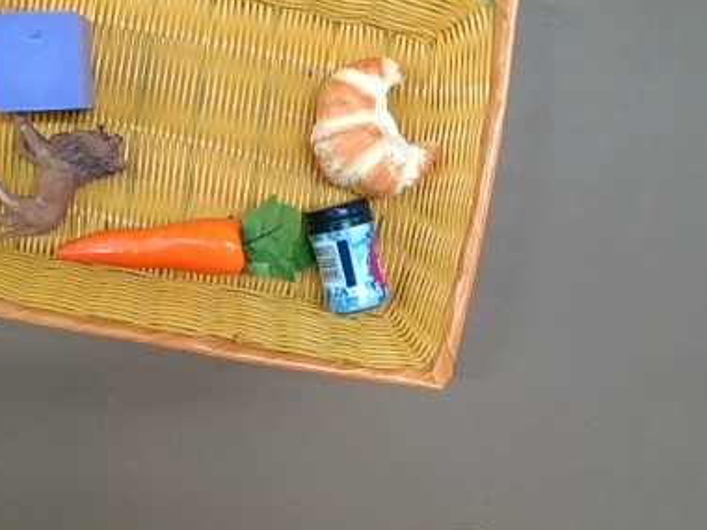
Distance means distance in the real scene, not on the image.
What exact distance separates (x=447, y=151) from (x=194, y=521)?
35.4 centimetres

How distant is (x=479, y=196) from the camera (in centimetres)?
50.2

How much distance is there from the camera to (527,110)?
22.16 inches

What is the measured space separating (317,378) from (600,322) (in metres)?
0.23

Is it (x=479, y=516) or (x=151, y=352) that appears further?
(x=479, y=516)

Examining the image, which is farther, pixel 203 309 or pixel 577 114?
pixel 577 114

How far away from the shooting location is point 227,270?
1.695 ft

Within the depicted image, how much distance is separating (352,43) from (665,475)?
43.4cm

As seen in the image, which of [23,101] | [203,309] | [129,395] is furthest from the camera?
[129,395]

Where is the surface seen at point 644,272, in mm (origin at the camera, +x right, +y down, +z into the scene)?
(230, 6, 591)

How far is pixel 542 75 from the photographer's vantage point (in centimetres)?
56.1

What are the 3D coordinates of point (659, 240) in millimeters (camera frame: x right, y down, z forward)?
(240, -19, 589)

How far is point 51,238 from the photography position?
524mm

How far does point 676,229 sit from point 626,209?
0.04m

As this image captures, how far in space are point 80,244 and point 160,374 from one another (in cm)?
11.9

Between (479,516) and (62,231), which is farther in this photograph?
(479,516)

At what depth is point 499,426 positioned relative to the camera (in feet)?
1.95

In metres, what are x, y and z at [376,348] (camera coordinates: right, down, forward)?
(0.016, 0.062, 0.534)

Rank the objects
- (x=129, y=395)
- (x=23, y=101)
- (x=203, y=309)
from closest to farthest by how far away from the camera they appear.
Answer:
(x=23, y=101) → (x=203, y=309) → (x=129, y=395)

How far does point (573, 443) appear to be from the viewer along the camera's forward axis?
0.60 metres

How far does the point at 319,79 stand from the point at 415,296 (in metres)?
0.18

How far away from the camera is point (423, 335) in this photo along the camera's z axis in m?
0.54

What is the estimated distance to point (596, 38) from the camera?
1.843 ft
